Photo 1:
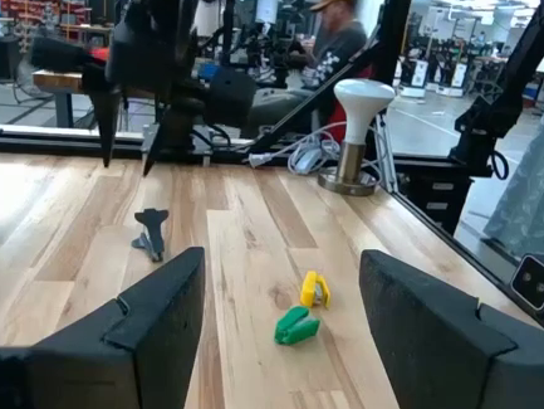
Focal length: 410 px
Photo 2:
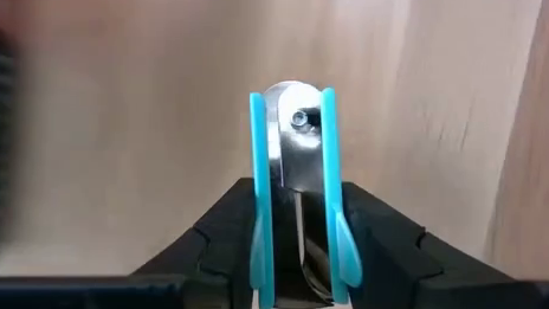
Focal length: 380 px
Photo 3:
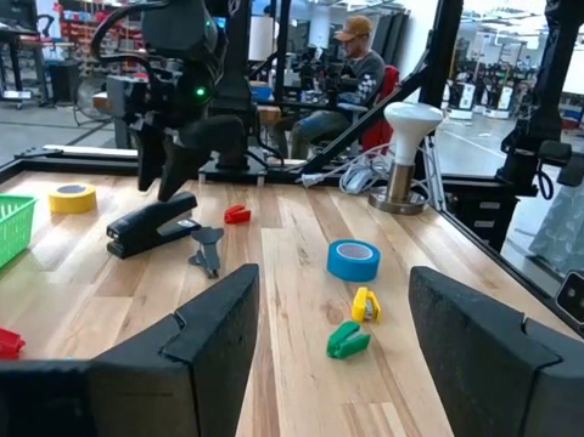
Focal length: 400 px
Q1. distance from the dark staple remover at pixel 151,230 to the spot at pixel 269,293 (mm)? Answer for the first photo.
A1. 142

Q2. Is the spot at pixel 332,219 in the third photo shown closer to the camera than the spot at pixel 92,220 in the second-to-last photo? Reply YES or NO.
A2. NO

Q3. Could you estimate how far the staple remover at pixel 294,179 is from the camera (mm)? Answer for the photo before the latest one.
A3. 97

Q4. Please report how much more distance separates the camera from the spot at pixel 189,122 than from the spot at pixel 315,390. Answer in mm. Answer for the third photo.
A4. 140

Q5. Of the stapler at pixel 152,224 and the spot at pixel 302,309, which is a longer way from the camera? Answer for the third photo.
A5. stapler at pixel 152,224

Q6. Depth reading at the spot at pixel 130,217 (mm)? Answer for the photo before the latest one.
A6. 140

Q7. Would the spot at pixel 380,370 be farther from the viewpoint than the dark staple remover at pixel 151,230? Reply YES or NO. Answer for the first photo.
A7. NO

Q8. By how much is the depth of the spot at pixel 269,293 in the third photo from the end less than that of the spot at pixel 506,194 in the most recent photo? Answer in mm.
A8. 513

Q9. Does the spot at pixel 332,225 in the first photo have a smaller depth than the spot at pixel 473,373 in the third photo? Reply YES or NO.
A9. NO

